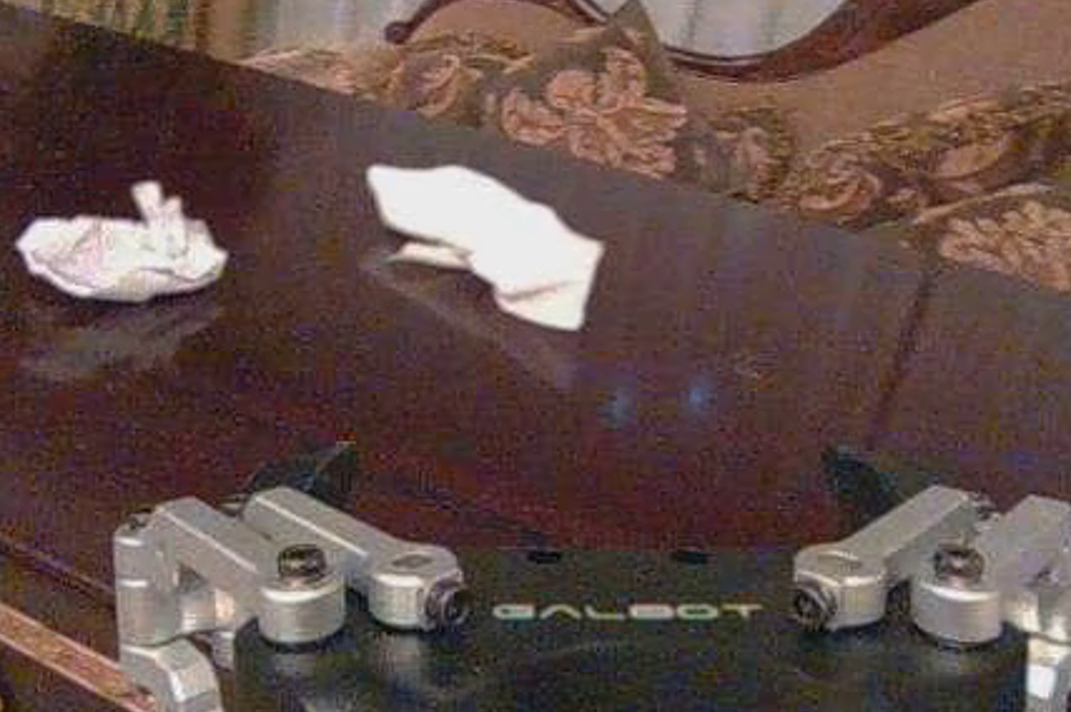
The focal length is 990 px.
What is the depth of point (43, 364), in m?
0.308
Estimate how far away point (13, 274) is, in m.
0.360
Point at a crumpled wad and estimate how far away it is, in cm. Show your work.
Location: (121, 254)
Endpoints: (46, 280), (204, 224)
Size in pixels = sqrt((204 - 46)^2 + (280 - 224)^2) = 168 px
Actual size: about 6.0 cm
Depth = focal length * actual size / size in pixels = 990 * 6.0 / 168 = 35.4 cm
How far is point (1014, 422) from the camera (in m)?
0.386
